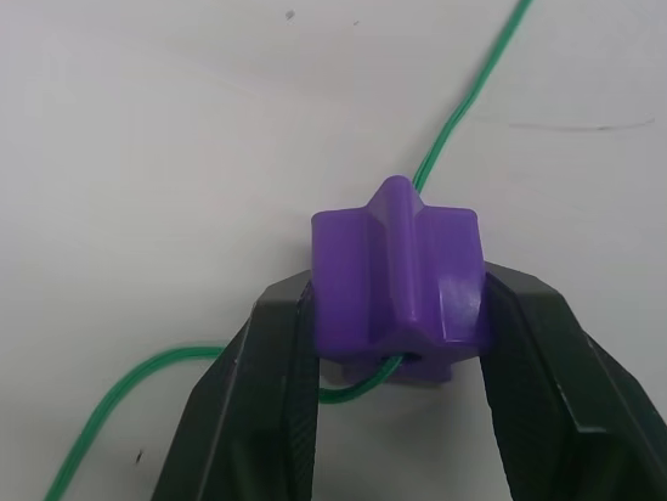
| the purple block @ (397, 279) distance from lens | 3.0 inches |
| estimated 3D distance, the purple block @ (397, 279) to the spot at pixel (542, 395) | 1.0 inches |
| the spot at pixel (542, 353) to the spot at pixel (339, 383) straight line | 1.7 inches |
| the spot at pixel (402, 342) observed depth | 3.0 inches |
| closer to viewer the spot at pixel (418, 125) vs the spot at pixel (542, 353) | the spot at pixel (542, 353) |
